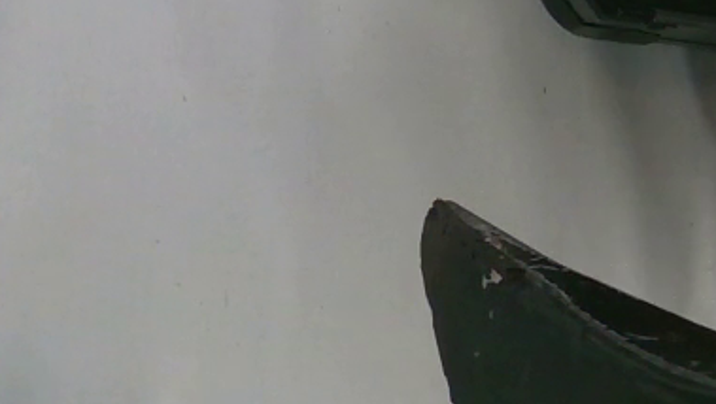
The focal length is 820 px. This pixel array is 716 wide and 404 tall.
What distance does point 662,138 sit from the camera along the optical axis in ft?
1.176

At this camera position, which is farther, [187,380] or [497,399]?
[187,380]

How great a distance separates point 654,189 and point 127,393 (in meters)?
0.228

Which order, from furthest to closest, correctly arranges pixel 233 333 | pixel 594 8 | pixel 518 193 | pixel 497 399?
pixel 518 193
pixel 233 333
pixel 594 8
pixel 497 399

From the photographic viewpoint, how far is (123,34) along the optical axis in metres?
0.300

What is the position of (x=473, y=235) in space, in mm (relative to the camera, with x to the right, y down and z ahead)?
(16, 5, 127)

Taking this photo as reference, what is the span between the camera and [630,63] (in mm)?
352

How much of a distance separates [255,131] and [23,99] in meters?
0.091

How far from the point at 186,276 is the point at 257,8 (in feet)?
0.356

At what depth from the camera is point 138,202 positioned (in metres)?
0.308

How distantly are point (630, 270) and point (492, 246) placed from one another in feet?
0.841

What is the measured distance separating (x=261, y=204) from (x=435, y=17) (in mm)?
102

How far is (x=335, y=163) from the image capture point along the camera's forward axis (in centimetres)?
32.5

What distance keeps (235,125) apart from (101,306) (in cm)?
8.7

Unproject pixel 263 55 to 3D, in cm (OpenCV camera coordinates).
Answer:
(-3.7, -5.7, 31.5)

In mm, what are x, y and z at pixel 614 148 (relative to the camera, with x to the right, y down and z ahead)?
(102, -23, 354)

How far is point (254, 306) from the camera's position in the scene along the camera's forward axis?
322mm

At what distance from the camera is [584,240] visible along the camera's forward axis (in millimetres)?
354

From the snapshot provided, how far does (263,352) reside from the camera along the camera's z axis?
0.325m

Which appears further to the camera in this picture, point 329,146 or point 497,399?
point 329,146

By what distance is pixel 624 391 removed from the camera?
0.277ft

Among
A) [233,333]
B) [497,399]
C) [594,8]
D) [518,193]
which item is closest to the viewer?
[497,399]

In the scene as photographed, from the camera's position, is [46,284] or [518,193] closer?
[46,284]
